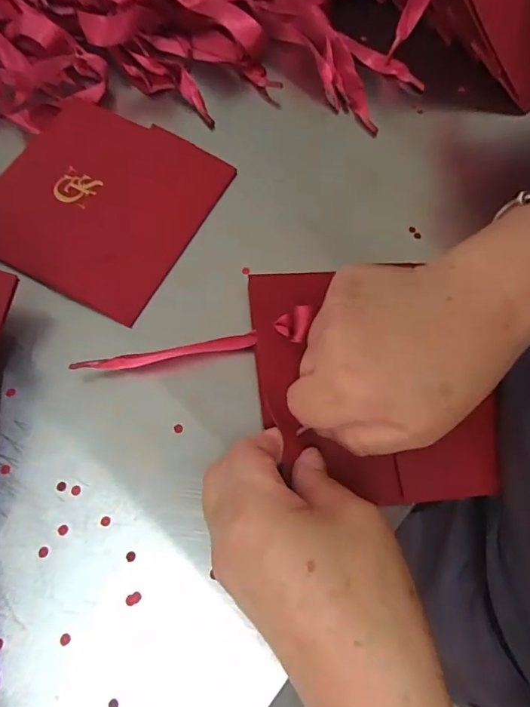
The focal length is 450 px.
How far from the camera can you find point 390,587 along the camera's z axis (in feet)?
0.538

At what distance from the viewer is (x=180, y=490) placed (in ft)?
0.826

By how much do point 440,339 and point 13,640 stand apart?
24.4 cm

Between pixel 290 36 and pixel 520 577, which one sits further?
pixel 290 36

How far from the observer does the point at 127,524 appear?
0.781 feet

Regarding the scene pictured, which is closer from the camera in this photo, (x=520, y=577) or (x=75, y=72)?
(x=520, y=577)

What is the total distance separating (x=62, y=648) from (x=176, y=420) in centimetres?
12.2

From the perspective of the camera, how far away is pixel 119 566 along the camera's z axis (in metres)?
0.231

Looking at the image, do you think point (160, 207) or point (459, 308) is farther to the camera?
point (160, 207)

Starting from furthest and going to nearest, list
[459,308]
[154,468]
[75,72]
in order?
[75,72] > [154,468] > [459,308]

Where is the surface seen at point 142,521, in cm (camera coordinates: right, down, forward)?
(-6.5, 8.8, 24.0)

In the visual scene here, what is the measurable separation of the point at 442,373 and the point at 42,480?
21.1 cm

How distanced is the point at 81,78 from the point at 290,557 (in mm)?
377

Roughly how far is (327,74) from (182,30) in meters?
0.125

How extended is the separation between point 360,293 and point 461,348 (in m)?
0.049

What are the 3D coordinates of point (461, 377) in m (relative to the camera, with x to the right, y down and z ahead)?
(0.082, 0.010, 0.192)

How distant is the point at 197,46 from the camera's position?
1.180 feet

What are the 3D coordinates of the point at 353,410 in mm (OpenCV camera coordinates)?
(39, 25, 200)

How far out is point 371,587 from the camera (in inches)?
6.34

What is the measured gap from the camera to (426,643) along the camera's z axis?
0.522 feet

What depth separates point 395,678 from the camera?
0.150 meters

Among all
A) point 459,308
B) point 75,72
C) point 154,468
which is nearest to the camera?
point 459,308

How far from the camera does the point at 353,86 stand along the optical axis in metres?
0.350
